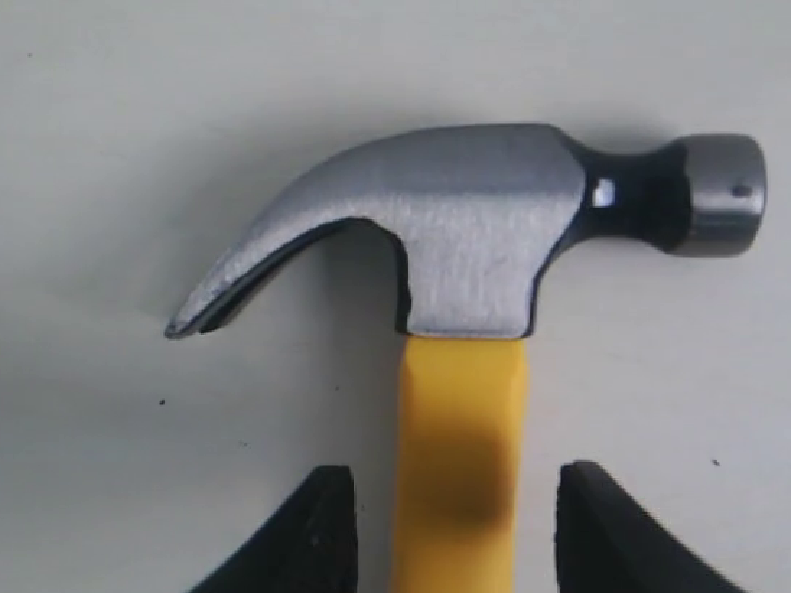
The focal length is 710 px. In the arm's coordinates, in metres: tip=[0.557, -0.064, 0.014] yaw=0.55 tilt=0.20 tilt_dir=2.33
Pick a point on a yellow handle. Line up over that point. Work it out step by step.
Yellow handle: at (459, 491)
Where the gripper would land: (459, 504)
Offset right in the picture ≈ -0.001 m
Offset up in the picture ≈ 0.003 m
Picture right, in the arm's axes = (cos(yaw), sin(yaw)) = (cos(0.55), sin(0.55)) = (0.853, 0.523)
Picture up, in the arm's axes = (-sin(yaw), cos(yaw)) = (-0.523, 0.853)
Move = offset right × picture right + offset up × picture up = -0.001 × (0.853, 0.523) + 0.003 × (-0.523, 0.853) = (-0.002, 0.002) m
Goal = tip + move = (0.557, -0.064) + (-0.002, 0.002) = (0.555, -0.062) m
Length of the move = √((-0.002)² + 0.002²) = 0.003 m
Already lined up (within 0.02 m)? 0.003 < 0.02, so yes
